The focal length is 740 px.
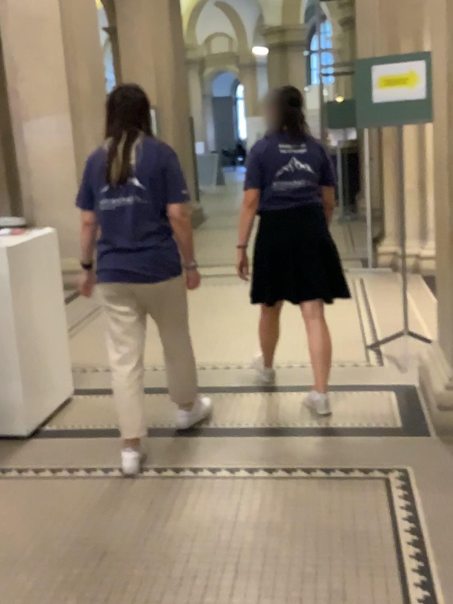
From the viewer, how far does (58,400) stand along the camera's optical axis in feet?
13.1

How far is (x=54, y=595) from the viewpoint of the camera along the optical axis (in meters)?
2.43

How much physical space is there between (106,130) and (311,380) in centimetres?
183

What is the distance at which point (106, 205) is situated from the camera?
3.20m

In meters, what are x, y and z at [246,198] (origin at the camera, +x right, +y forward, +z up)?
(0.10, 3.76, 0.53)

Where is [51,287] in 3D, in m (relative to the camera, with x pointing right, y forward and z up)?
(-0.92, 3.85, 0.08)

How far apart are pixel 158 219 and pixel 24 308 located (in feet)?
3.05

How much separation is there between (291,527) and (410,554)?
441 mm

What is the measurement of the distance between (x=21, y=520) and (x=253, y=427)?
48.4 inches

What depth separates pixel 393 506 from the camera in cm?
284

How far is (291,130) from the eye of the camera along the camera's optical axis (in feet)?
12.1

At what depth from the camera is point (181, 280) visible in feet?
10.9

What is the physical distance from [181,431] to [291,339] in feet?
4.97

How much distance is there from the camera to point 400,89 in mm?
4194

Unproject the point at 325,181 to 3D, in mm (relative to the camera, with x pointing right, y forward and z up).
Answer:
(521, 3856, 634)

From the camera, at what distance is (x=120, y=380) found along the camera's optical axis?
10.7 ft

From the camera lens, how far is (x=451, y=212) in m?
3.37

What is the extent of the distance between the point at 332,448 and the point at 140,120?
170 cm
